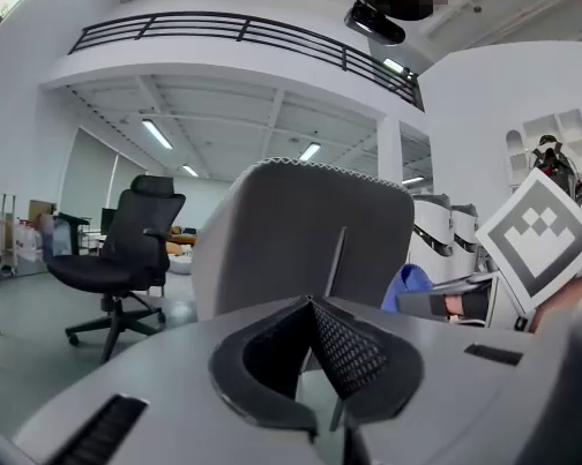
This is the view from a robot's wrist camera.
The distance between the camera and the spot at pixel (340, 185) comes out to 22 centimetres.
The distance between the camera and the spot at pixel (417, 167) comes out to 370 centimetres.
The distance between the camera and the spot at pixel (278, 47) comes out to 157 centimetres.
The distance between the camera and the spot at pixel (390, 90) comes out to 205 centimetres.
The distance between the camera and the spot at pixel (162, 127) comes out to 283 centimetres.
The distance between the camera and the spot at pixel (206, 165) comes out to 507 centimetres.
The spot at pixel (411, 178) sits 401 centimetres from the camera.
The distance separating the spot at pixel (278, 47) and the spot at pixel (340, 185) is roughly 274 centimetres.
